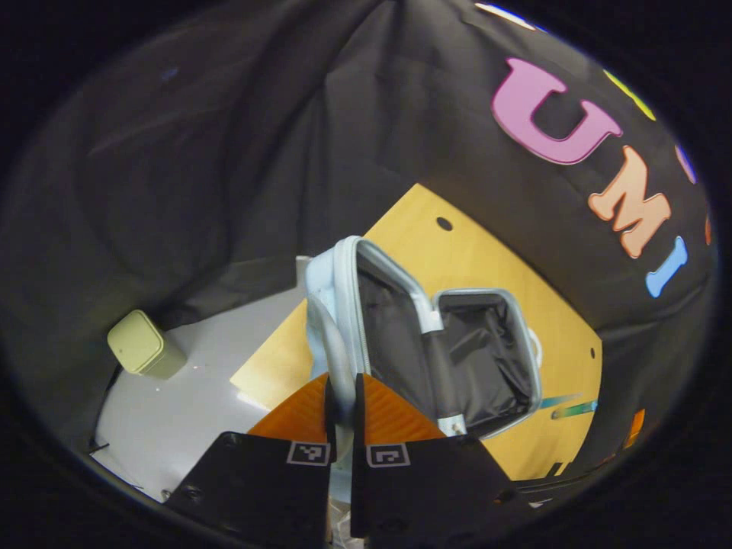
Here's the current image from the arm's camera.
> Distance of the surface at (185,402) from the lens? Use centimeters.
About 56.6 centimeters.
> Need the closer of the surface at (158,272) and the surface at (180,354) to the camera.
It looks like the surface at (158,272) is nearer.
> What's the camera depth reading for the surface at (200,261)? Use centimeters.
Depth: 59.2 centimeters.
